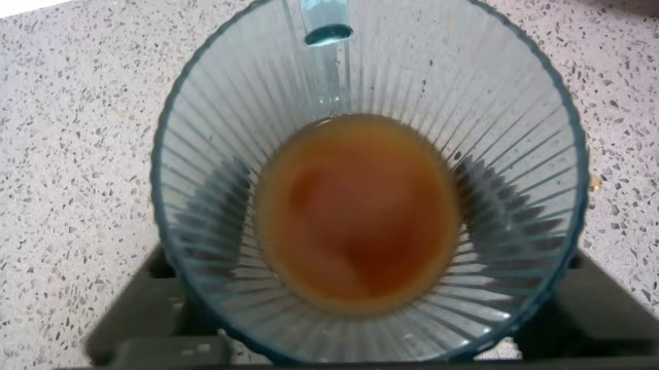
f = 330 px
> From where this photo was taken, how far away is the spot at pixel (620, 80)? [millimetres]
Its depth is about 179mm.
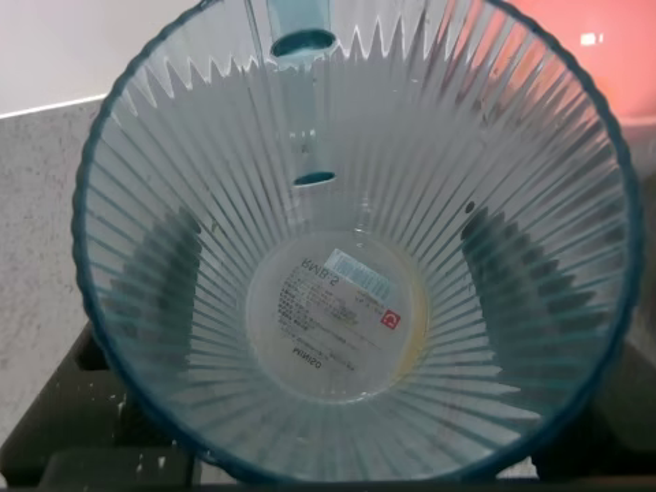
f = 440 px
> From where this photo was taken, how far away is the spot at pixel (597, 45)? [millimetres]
Its depth is about 344mm.
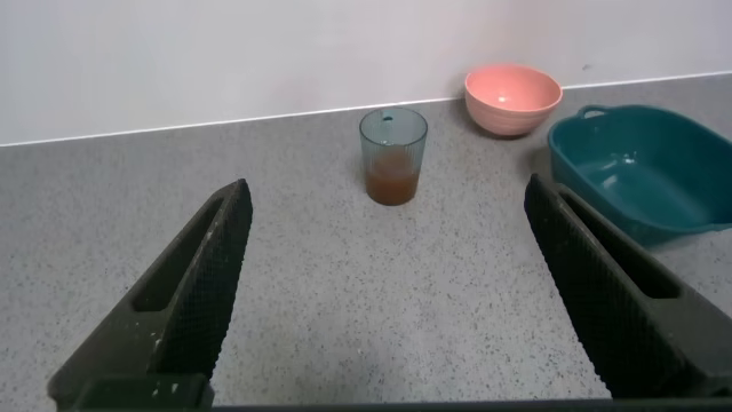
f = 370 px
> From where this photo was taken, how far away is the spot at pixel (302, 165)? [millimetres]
Its depth is about 580mm.
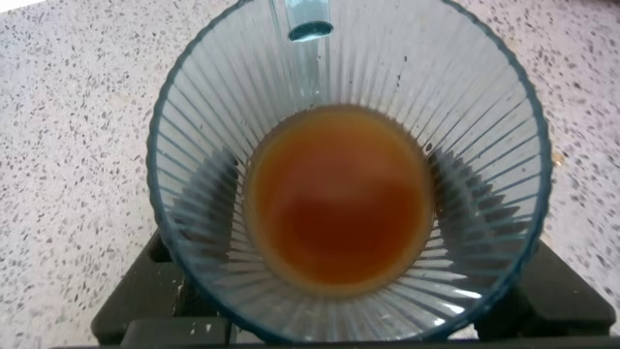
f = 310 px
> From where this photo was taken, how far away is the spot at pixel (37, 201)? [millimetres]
Its depth is about 196mm.
